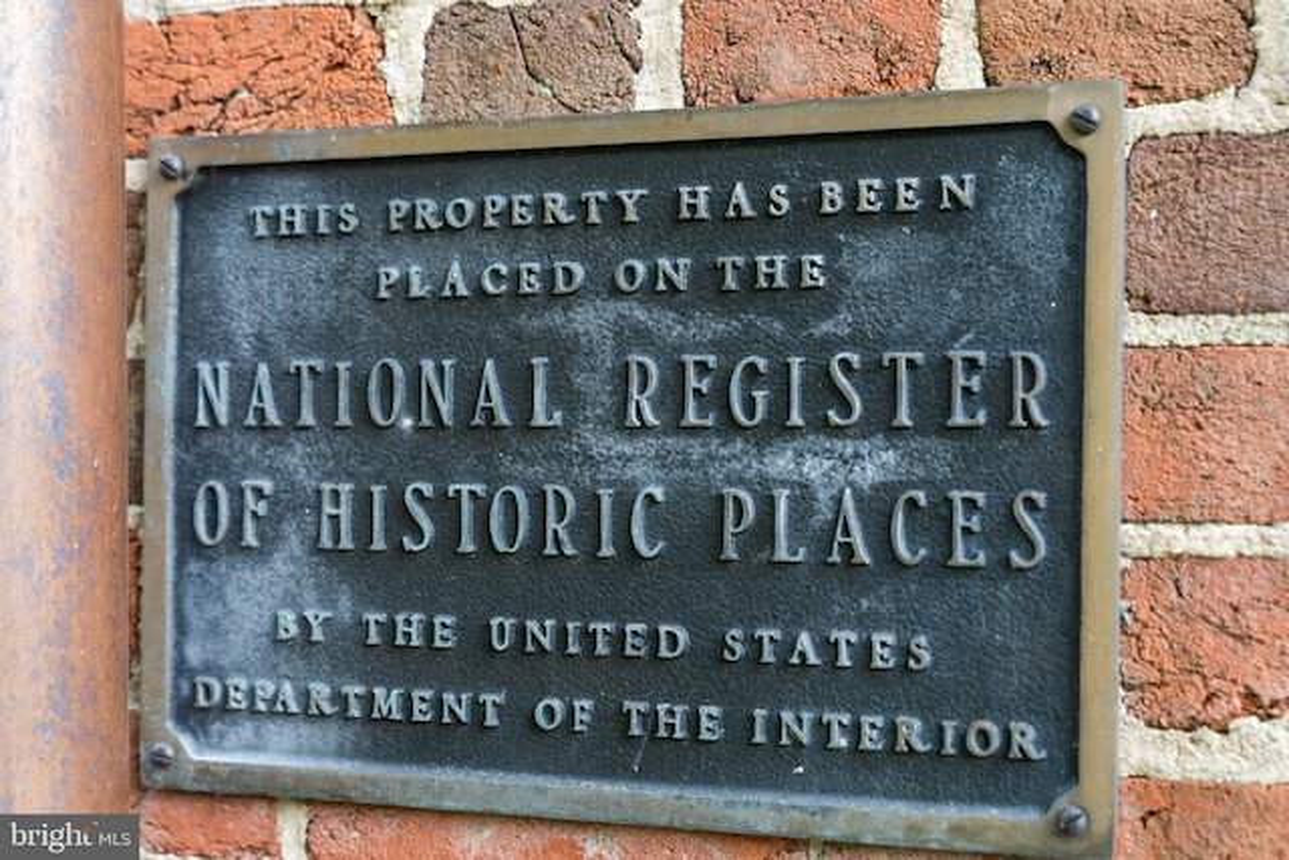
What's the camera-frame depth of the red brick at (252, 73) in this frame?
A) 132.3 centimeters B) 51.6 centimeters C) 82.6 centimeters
C
